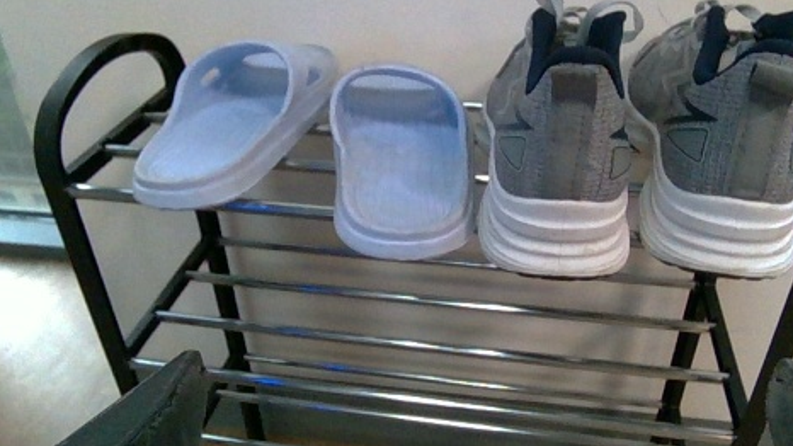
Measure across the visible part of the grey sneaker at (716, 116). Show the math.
Actual size ≈ 13.7 cm
Edges: (707, 269), (723, 7)
Size in pixels = √((723 - 707)² + (269 - 7)²) = 262 px
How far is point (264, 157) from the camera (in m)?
0.429
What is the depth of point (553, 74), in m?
0.311
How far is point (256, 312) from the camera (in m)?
0.750
